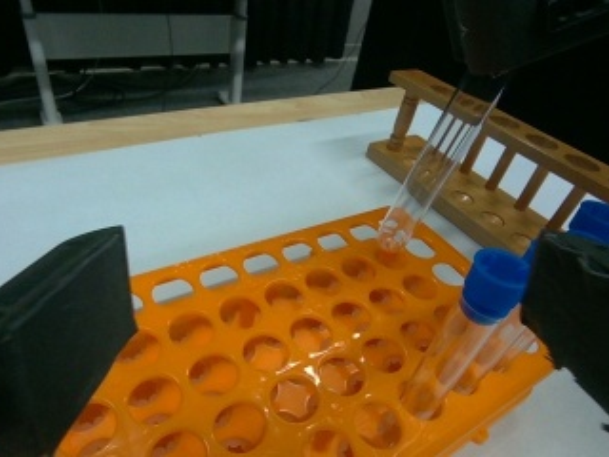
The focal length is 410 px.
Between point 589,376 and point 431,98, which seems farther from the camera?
point 431,98

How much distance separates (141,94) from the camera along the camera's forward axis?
183.0 centimetres

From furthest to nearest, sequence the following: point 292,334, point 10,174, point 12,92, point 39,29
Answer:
point 12,92 > point 39,29 > point 10,174 > point 292,334

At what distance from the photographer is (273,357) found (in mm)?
171

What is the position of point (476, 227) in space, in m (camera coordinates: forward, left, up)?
(0.330, -0.135, 0.001)

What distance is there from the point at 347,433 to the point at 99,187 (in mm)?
255

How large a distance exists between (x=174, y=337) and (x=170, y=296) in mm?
73

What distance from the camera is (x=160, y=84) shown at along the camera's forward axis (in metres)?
1.944

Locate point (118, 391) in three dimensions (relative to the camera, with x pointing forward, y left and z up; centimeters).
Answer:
(14.3, 6.6, -5.8)

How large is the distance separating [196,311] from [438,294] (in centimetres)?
11.9

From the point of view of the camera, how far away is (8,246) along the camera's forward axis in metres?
0.247

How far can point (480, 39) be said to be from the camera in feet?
0.382

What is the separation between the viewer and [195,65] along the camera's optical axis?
211.0 centimetres

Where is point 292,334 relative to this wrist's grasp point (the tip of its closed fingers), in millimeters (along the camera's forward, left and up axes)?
(67, 10, -38)

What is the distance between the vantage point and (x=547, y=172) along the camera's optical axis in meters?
0.327

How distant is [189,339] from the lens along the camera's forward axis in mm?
177

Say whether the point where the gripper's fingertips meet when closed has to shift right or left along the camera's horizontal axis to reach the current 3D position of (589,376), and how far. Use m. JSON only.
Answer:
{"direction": "right", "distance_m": 0.045}

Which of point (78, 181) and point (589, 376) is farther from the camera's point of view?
point (78, 181)

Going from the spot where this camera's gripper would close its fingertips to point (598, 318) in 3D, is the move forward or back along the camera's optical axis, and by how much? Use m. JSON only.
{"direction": "back", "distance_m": 0.042}

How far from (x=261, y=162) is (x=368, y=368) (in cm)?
24.3

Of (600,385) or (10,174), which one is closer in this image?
(600,385)

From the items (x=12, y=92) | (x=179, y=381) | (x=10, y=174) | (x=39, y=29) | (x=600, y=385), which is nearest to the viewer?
(x=600, y=385)

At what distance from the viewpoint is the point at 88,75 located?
6.057 feet

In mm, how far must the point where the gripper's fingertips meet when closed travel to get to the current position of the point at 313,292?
85

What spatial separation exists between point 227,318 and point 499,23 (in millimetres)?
148

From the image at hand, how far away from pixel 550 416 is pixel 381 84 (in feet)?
4.542

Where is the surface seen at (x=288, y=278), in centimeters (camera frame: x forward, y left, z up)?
(19.9, 0.8, -2.4)
